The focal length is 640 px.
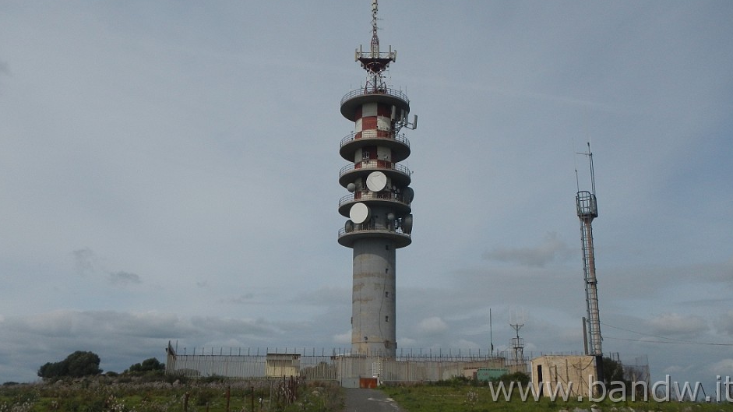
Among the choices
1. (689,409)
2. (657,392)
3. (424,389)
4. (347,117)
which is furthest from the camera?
(347,117)

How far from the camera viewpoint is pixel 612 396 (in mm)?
37709

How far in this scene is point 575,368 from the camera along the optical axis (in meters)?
38.5

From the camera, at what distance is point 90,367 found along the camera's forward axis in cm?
7202

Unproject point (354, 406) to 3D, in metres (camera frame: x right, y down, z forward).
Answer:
(-0.57, 9.70, 31.21)

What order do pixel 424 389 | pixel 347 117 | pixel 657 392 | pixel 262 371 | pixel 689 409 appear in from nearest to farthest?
pixel 689 409
pixel 657 392
pixel 424 389
pixel 262 371
pixel 347 117

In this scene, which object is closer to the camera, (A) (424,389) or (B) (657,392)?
(B) (657,392)

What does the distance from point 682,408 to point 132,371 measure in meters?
51.0

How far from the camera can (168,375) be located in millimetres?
52972

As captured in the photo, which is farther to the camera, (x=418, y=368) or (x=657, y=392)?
(x=418, y=368)

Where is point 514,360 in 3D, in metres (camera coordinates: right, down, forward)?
(14.20, 14.79, 62.31)

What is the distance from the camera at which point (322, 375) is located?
2197 inches

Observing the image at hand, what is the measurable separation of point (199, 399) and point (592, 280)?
3047cm

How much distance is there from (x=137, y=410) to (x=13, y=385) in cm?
3526

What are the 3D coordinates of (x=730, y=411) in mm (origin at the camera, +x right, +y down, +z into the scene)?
(15561, 8793, 27964)

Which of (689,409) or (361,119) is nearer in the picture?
(689,409)

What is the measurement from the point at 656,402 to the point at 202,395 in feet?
77.3

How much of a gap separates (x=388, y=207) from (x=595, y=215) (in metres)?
19.7

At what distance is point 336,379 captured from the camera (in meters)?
55.3

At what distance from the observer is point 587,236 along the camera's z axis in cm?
4922

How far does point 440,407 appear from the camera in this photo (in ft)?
97.8

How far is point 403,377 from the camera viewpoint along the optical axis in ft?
186

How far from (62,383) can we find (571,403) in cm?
3879
